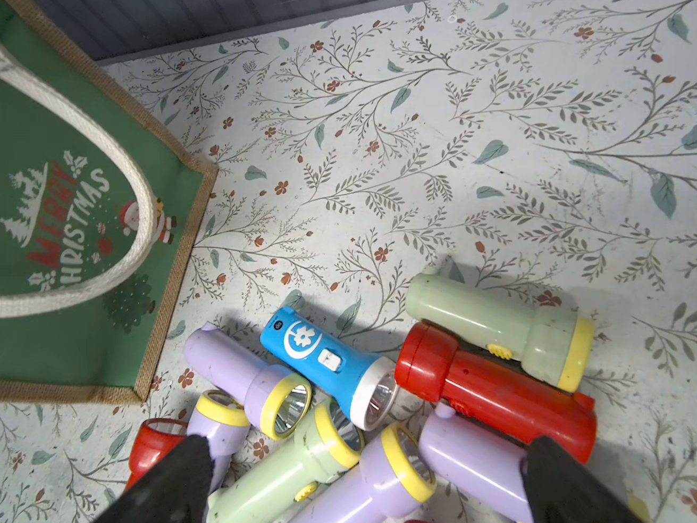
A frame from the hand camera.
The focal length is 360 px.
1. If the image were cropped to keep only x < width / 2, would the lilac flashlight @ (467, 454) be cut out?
yes
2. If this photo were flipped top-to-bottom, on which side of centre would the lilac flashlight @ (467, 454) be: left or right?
right
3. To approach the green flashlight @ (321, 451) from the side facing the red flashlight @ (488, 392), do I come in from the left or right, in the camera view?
right
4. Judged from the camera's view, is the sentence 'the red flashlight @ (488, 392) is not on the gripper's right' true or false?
false
